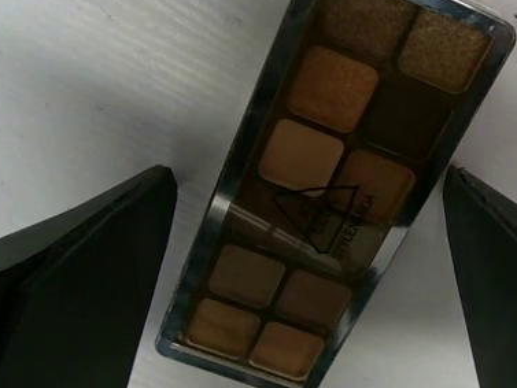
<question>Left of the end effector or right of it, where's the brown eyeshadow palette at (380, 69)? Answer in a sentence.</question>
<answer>Compared with the jaws, the brown eyeshadow palette is off to the right.</answer>
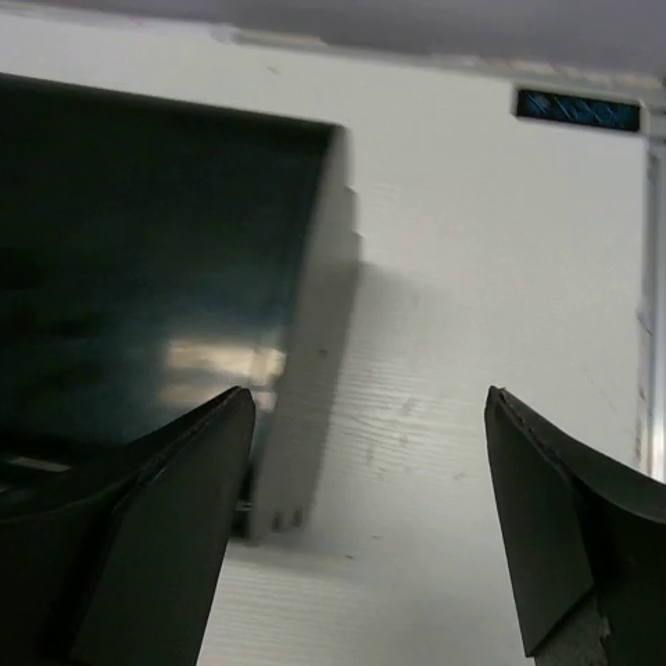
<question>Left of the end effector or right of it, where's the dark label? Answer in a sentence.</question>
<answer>Compared with the jaws, the dark label is off to the right.</answer>
